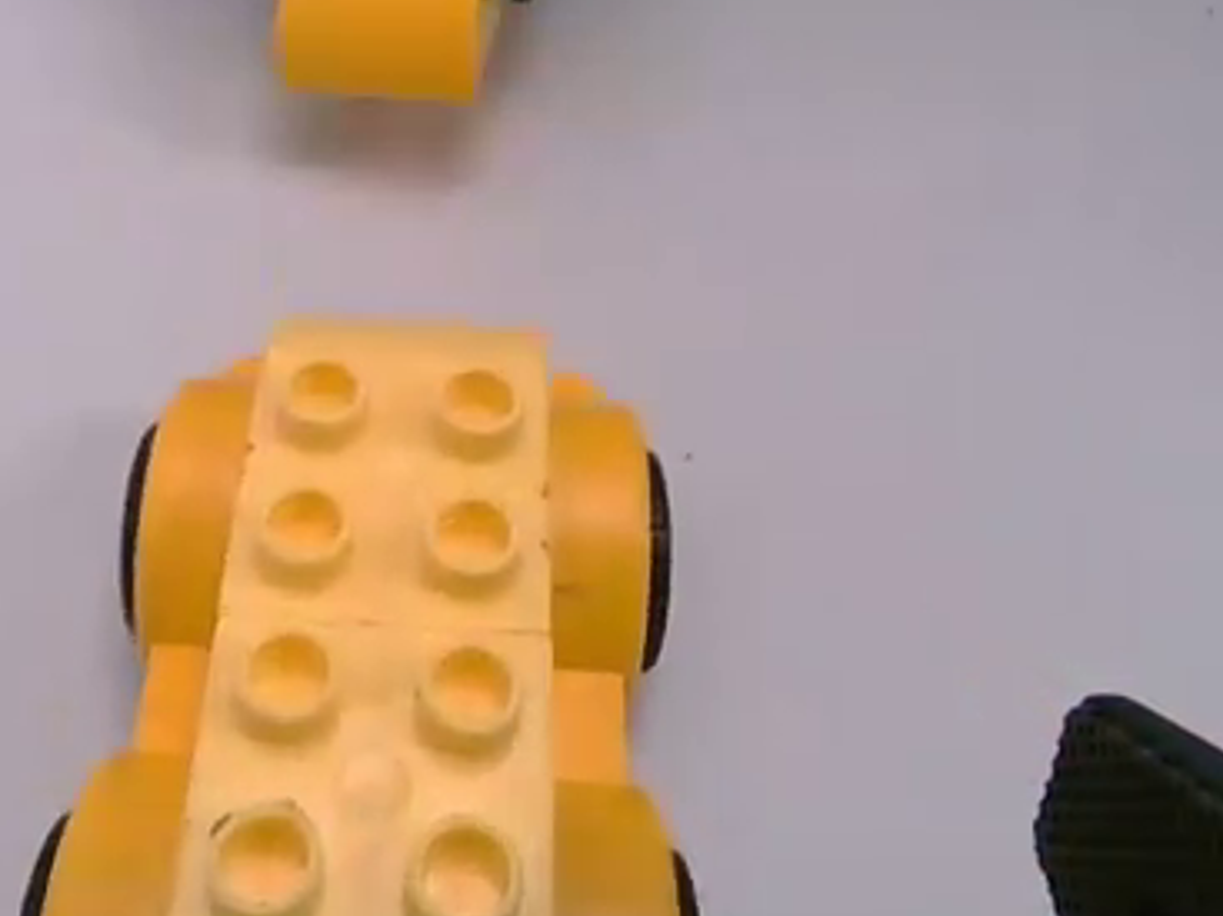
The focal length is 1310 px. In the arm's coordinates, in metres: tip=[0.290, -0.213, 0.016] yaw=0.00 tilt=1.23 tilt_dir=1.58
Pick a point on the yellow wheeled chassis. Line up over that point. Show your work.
Yellow wheeled chassis: at (378, 731)
Where the gripper would land: (434, 858)
Offset right in the image ≈ -0.004 m
Offset up in the image ≈ 0.011 m
Image right, in the arm's axes = (cos(yaw), sin(yaw)) = (cos(0.00), sin(0.00)) = (1.000, 0.000)
Image up, in the arm's axes = (-sin(yaw), cos(yaw)) = (0.000, 1.000)
Move = offset right × image right + offset up × image up = -0.004 × (1.000, 0.000) + 0.011 × (0.000, 1.000) = (-0.004, 0.011) m
Goal = tip + move = (0.290, -0.213) + (-0.004, 0.011) = (0.286, -0.202) m
Distance to move = √((-0.004)² + 0.011²) = 0.012 m
Lined up before the move (within 0.02 m)? 0.012 < 0.02, so yes
